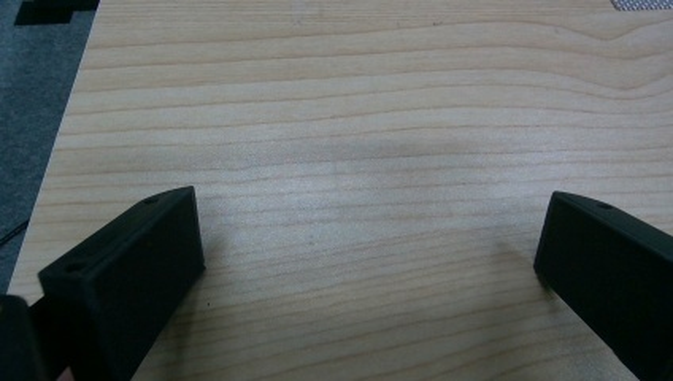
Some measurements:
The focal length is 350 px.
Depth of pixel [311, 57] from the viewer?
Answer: From the lens, pixel [311, 57] is about 13.0 cm away.
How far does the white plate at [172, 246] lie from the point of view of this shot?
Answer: No white plate in view, so I can't say.
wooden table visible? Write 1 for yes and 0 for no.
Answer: 1
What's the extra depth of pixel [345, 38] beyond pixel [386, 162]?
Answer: Measured from the camera, pixel [345, 38] sits behind pixel [386, 162] by 2.3 cm.
